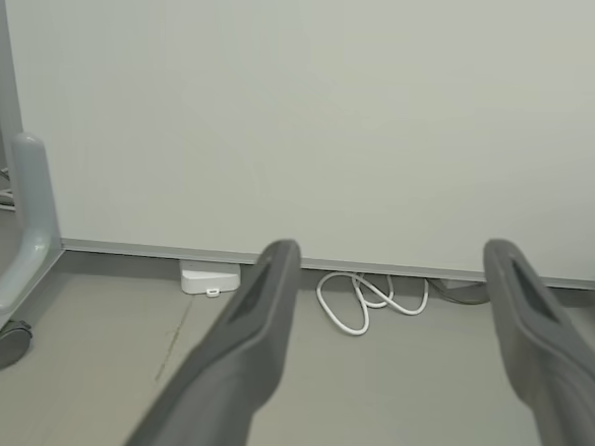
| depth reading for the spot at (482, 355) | 77.5 centimeters |
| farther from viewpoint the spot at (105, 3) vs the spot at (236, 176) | The spot at (236, 176) |
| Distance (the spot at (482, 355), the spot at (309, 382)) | 28.8 centimeters |
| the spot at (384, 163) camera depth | 74.3 centimeters |
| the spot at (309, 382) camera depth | 72.1 centimeters |
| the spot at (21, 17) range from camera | 67.8 centimeters |
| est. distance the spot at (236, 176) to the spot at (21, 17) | 32.0 centimeters |
